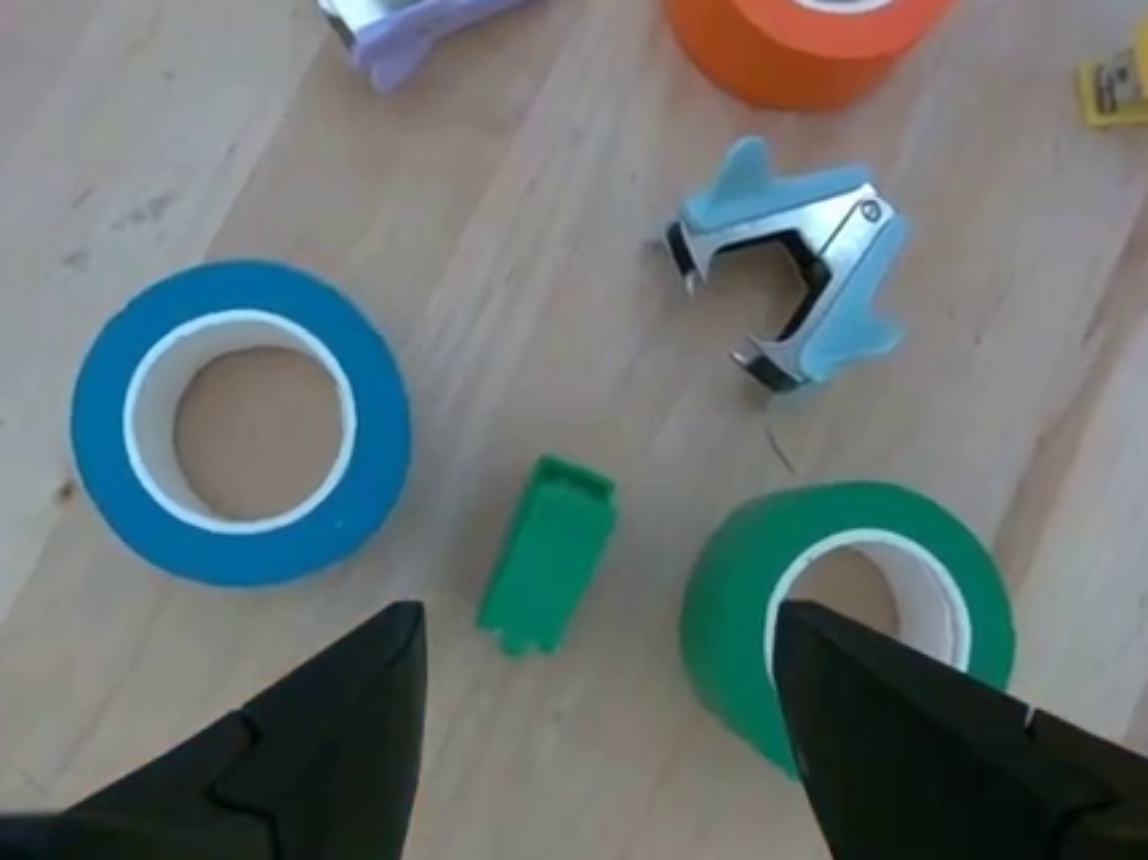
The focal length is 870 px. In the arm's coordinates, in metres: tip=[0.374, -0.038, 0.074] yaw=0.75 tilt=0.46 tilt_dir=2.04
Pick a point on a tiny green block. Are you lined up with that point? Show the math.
Tiny green block: pixel (545, 554)
Where the gripper would land: (527, 603)
Gap right in the image ≈ 0.003 m
Gap up in the image ≈ 0.011 m
Image right, in the arm's axes = (cos(yaw), sin(yaw)) = (cos(0.75), sin(0.75)) = (0.732, 0.682)
Image up, in the arm's axes = (-sin(yaw), cos(yaw)) = (-0.682, 0.732)
Move = gap right × image right + gap up × image up = 0.003 × (0.732, 0.682) + 0.011 × (-0.682, 0.732) = (-0.005, 0.010) m
Target = tip + move = (0.374, -0.038) + (-0.005, 0.010) = (0.369, -0.028) m
Length of the move = √((-0.005)² + 0.010²) = 0.011 m
Lined up (within 0.02 m)? 0.011 < 0.02, so yes
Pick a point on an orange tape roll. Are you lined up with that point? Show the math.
Orange tape roll: pixel (807, 30)
Where the gripper would land: (527, 603)
Gap right in the image ≈ 0.057 m
Gap up in the image ≈ 0.117 m
Image right, in the arm's axes = (cos(yaw), sin(yaw)) = (cos(0.75), sin(0.75)) = (0.732, 0.682)
Image up, in the arm's axes = (-sin(yaw), cos(yaw)) = (-0.682, 0.732)
Move = gap right × image right + gap up × image up = 0.057 × (0.732, 0.682) + 0.117 × (-0.682, 0.732) = (-0.038, 0.125) m
Target = tip + move = (0.374, -0.038) + (-0.038, 0.125) = (0.336, 0.087) m
Length of the move = √((-0.038)² + 0.125²) = 0.131 m
Lined up (within 0.02 m)? 0.131 ≥ 0.02, so no
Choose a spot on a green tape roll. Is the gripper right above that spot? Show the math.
Green tape roll: pixel (735, 610)
Where the gripper would land: (527, 603)
Gap right in the image ≈ 0.040 m
Gap up in the image ≈ -0.001 m
Image right, in the arm's axes = (cos(yaw), sin(yaw)) = (cos(0.75), sin(0.75)) = (0.732, 0.682)
Image up, in the arm's axes = (-sin(yaw), cos(yaw)) = (-0.682, 0.732)
Move = gap right × image right + gap up × image up = 0.040 × (0.732, 0.682) + (-0.001) × (-0.682, 0.732) = (0.030, 0.027) m
Target = tip + move = (0.374, -0.038) + (0.030, 0.027) = (0.404, -0.011) m
Length of the move = √(0.030² + 0.027²) = 0.040 m
Lined up (within 0.02 m)? 0.040 ≥ 0.02, so no
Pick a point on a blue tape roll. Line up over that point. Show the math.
Blue tape roll: pixel (241, 420)
Where the gripper would land: (527, 603)
Gap right in the image ≈ -0.059 m
Gap up in the image ≈ 0.039 m
Image right, in the arm's axes = (cos(yaw), sin(yaw)) = (cos(0.75), sin(0.75)) = (0.732, 0.682)
Image up, in the arm's axes = (-sin(yaw), cos(yaw)) = (-0.682, 0.732)
Move = gap right × image right + gap up × image up = -0.059 × (0.732, 0.682) + 0.039 × (-0.682, 0.732) = (-0.070, -0.012) m
Target = tip + move = (0.374, -0.038) + (-0.070, -0.012) = (0.304, -0.050) m
Length of the move = √((-0.070)² + (-0.012)²) = 0.071 m
Lined up before the move (within 0.02 m)? 0.071 ≥ 0.02, so no
